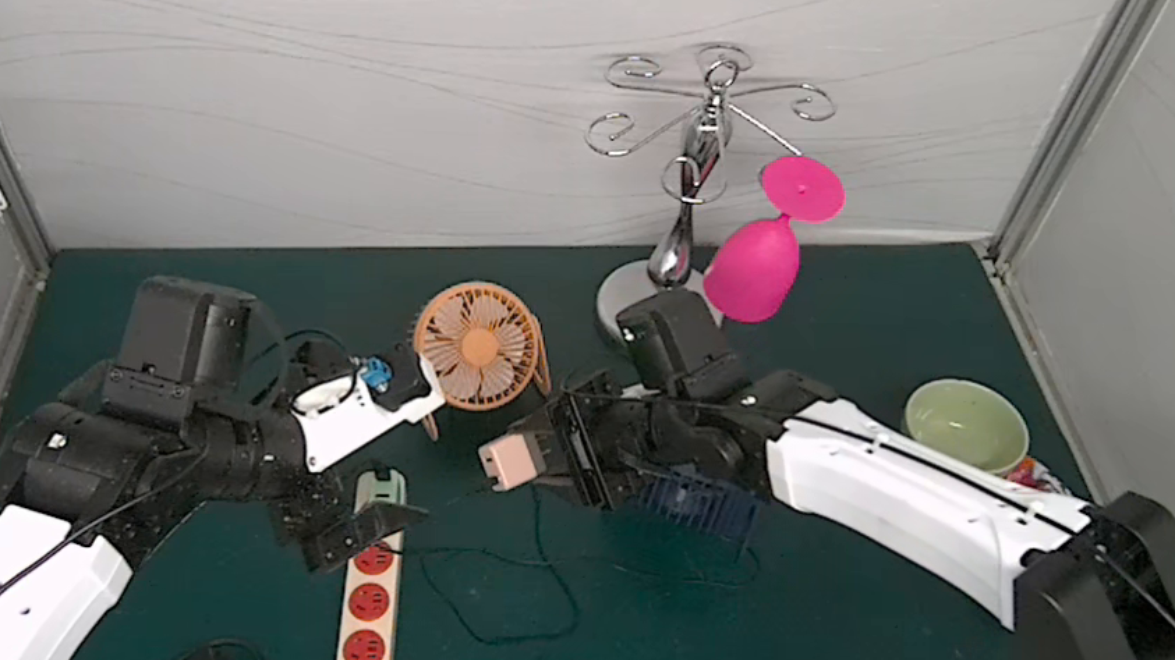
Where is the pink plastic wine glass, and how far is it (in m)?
(753, 270), 0.999 m
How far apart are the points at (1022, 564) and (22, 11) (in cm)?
98.7
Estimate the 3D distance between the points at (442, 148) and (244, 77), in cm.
22.4
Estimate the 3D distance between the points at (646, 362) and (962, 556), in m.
0.253
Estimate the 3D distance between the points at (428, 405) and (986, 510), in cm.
31.4
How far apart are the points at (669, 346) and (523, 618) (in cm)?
35.8
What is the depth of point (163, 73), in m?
1.076
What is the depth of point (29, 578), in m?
0.456
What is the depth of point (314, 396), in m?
0.616
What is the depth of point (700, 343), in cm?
71.1
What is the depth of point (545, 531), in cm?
100.6
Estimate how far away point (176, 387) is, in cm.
53.9
